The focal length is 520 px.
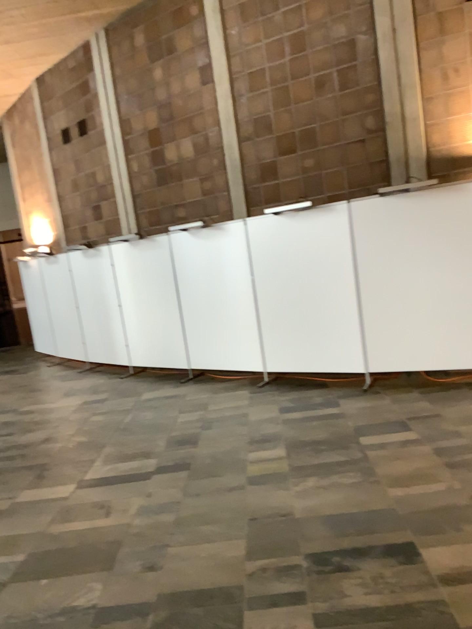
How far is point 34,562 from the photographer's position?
3.02 m

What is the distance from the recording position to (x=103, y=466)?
425 cm

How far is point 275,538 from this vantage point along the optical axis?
2.91 meters

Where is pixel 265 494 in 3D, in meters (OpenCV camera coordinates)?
(0.20, 1.23, 3.43)

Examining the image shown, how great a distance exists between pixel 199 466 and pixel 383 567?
1743 millimetres

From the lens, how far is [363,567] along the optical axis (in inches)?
102

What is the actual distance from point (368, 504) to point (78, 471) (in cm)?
235

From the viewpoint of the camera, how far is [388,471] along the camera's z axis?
11.5 ft

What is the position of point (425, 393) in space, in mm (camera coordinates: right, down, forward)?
(1818, 817, 4957)

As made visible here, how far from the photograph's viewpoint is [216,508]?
10.9ft

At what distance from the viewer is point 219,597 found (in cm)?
249

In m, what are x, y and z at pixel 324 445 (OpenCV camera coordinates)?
(0.70, 1.08, 4.08)

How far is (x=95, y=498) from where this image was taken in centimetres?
371

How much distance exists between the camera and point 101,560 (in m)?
2.94
